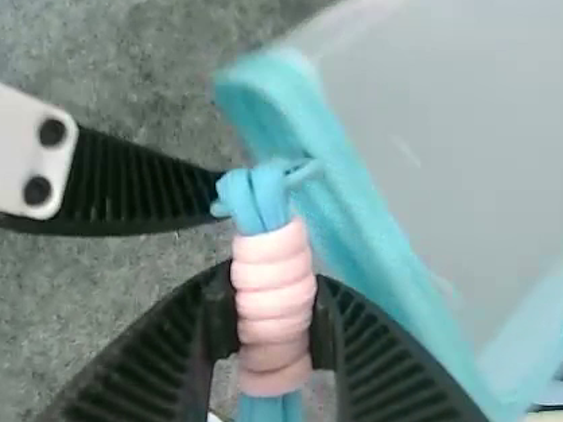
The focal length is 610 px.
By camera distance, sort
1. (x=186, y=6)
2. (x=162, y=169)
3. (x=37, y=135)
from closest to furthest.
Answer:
(x=37, y=135), (x=162, y=169), (x=186, y=6)

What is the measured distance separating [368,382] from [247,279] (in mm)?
30

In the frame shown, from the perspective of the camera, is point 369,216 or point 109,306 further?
point 109,306

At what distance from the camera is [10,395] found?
0.873 ft

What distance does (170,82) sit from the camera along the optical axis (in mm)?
253

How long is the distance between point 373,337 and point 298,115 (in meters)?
0.050

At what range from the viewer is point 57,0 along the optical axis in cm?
24.8

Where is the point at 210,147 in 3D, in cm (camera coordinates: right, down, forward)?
(-3.0, -2.7, 25.6)

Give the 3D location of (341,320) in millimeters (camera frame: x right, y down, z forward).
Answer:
(11, 20, 112)

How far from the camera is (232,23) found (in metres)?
0.251

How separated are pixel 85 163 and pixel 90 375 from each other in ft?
0.135

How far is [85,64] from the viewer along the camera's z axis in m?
0.251

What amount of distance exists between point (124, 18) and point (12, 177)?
0.166 m

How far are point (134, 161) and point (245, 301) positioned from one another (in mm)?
39

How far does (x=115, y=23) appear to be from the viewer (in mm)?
250

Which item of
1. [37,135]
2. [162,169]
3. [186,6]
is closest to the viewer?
[37,135]

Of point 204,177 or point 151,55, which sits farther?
point 151,55

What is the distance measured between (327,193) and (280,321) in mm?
40

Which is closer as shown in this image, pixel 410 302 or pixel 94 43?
pixel 410 302

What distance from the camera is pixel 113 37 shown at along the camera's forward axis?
0.250 m

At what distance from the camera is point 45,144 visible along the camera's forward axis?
0.106 m

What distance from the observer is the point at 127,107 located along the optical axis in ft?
0.832

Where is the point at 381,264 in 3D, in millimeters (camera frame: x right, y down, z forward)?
(25, 13, 150)
